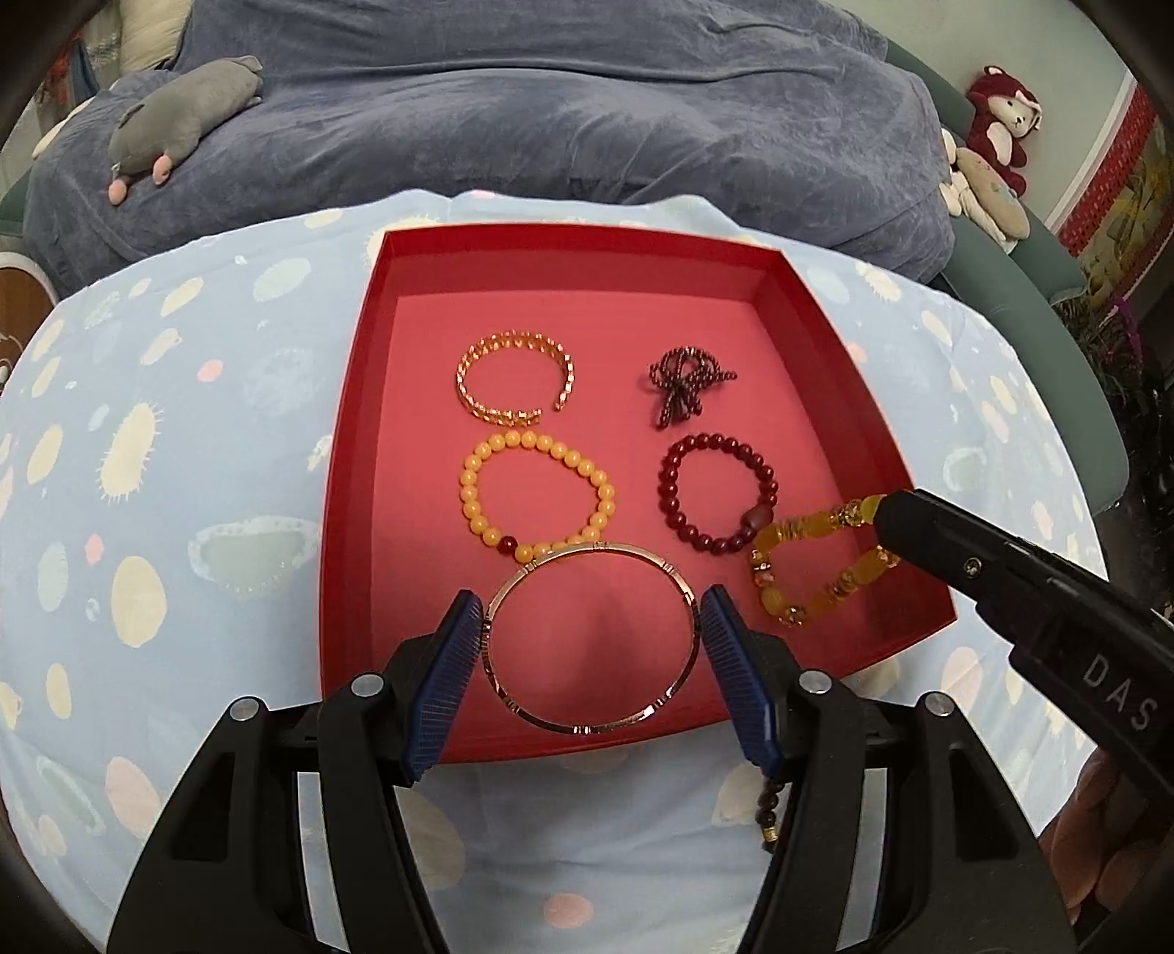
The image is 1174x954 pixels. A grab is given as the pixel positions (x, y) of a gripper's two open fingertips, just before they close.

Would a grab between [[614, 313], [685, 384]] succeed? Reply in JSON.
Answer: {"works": false, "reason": "finger_hits_object"}

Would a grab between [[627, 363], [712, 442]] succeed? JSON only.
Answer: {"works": true}

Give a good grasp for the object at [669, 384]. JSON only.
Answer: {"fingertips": [[638, 351], [718, 418]]}

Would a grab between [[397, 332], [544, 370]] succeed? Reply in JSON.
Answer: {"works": false, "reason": "blocked"}

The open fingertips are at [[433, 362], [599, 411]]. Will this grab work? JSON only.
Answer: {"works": true}

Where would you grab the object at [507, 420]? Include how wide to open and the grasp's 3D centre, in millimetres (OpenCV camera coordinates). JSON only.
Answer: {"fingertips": [[436, 377], [592, 383]], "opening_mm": 79, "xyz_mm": [-37, -49, 221]}

